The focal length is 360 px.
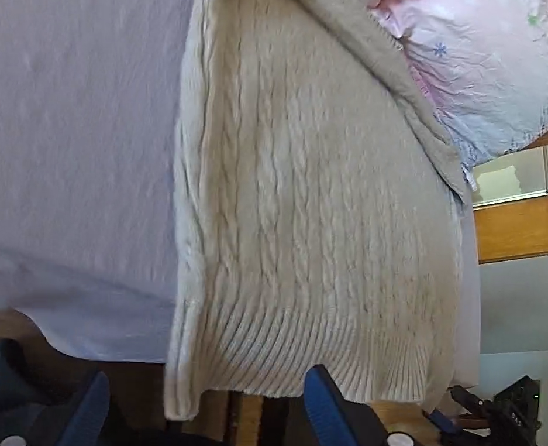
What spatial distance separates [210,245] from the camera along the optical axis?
0.130 meters

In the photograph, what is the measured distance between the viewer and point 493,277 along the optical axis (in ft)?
8.054

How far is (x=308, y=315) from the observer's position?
172 mm

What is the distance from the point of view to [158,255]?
0.118 metres

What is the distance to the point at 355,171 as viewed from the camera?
0.808ft

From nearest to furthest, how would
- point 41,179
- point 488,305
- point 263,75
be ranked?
point 41,179 → point 263,75 → point 488,305

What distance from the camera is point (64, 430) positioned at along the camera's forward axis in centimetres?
6.3

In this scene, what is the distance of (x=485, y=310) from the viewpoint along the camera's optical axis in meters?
3.036

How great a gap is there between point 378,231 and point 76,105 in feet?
0.691

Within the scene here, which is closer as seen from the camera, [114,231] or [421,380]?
[114,231]

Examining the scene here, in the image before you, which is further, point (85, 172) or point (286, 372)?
point (286, 372)

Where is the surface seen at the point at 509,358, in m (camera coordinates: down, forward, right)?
(1.614, 3.923, 3.348)

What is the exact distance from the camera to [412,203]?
341 millimetres

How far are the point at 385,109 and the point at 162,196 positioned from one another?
28.8 centimetres

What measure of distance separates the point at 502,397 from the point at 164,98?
16.55 inches

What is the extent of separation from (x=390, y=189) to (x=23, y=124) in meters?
0.272

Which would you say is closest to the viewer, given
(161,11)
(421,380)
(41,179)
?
(41,179)

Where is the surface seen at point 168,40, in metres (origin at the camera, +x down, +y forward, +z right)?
(-0.087, 0.148, -0.044)

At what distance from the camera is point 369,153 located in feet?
0.907

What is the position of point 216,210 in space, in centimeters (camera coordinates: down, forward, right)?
(-0.5, 13.5, -2.2)

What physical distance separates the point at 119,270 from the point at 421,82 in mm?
601

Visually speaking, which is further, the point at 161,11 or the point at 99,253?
the point at 161,11

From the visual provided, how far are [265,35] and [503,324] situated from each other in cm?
409.1
